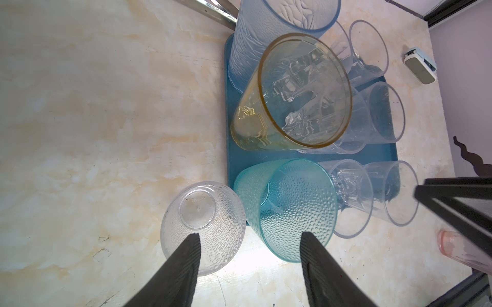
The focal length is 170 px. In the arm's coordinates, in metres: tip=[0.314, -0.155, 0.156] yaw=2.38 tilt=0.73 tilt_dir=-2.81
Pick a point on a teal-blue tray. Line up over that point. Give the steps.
Teal-blue tray: pixel (241, 159)
Spot straight below the gripper: (207, 207)
Offset right in the picture ≈ 0.045 m
Offset up in the picture ≈ 0.060 m
Picture right, in the arm's axes = (cos(yaw), sin(yaw)) = (cos(2.38), sin(2.38)) = (-0.724, 0.690)
Picture up, in the arm's axes = (-sin(yaw), cos(yaw)) = (-0.690, -0.724)
Move = offset right × picture right + offset up × picture up = 0.045 × (-0.724, 0.690) + 0.060 × (-0.690, -0.724) = (-0.074, -0.012) m
New position = tip + move = (0.314, -0.155) + (-0.074, -0.012) = (0.240, -0.167) m
Distance to move = √((-0.074)² + (-0.012)²) = 0.075 m
Lined up to begin with (within 0.02 m)? 0.075 ≥ 0.02, so no
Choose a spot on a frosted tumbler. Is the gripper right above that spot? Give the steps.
Frosted tumbler: pixel (284, 190)
Spot straight below the gripper: (207, 207)
Offset right in the picture ≈ 0.089 m
Offset up in the picture ≈ 0.020 m
Picture right, in the arm's axes = (cos(yaw), sin(yaw)) = (cos(2.38), sin(2.38)) = (-0.724, 0.690)
Picture up, in the arm's axes = (-sin(yaw), cos(yaw)) = (-0.690, -0.724)
Move = offset right × picture right + offset up × picture up = 0.089 × (-0.724, 0.690) + 0.020 × (-0.690, -0.724) = (-0.078, 0.047) m
New position = tip + move = (0.314, -0.155) + (-0.078, 0.047) = (0.236, -0.108) m
Distance to move = √((-0.078)² + 0.047²) = 0.091 m
Lined up (within 0.02 m)? 0.091 ≥ 0.02, so no
